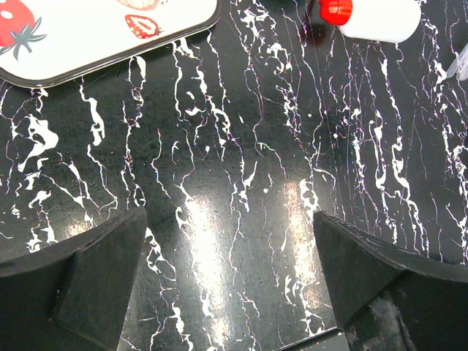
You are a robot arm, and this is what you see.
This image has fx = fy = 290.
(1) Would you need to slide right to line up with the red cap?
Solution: Yes
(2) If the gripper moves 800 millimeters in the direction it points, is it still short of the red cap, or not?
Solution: No
